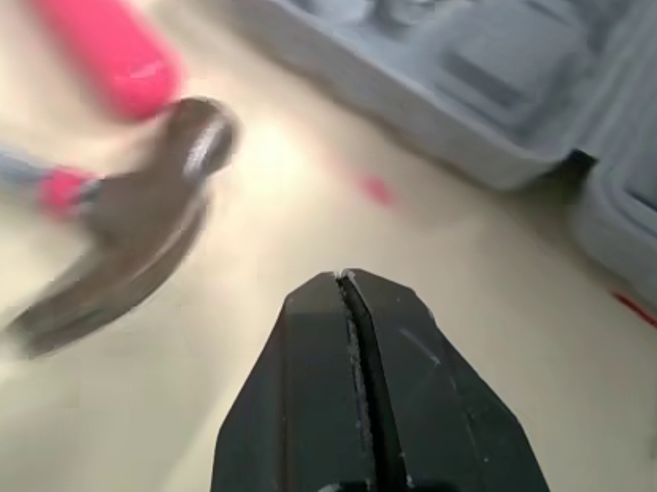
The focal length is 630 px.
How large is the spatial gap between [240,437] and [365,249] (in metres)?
0.11

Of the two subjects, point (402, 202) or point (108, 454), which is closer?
point (108, 454)

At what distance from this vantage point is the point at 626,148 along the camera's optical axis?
0.18m

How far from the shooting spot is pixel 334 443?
61 mm

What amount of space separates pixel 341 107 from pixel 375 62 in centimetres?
2.3

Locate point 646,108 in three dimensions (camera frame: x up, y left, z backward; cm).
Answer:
(4.1, -9.6, -19.4)

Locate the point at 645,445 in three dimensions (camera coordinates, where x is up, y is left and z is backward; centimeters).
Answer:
(-4.9, -7.8, -16.0)

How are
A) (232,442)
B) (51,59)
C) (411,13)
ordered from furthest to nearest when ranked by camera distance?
(411,13) > (51,59) > (232,442)

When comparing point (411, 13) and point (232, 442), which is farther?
point (411, 13)

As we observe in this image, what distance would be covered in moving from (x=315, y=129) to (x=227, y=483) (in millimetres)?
137

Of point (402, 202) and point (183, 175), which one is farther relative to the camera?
point (402, 202)

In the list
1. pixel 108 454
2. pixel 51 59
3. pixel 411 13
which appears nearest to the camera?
pixel 108 454

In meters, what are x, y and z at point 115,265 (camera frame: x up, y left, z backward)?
(-0.004, 0.044, -0.128)

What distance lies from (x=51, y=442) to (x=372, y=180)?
10.6cm

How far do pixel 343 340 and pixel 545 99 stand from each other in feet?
0.52

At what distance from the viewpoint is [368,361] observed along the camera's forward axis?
0.07 metres

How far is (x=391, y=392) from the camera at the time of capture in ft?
0.21

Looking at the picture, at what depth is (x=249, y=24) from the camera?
19.0cm

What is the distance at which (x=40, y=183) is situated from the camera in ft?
0.45

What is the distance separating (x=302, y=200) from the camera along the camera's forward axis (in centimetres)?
17.0

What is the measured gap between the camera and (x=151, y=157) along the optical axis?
5.76 inches

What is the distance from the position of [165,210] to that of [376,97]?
73mm

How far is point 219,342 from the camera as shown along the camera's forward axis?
0.14 metres
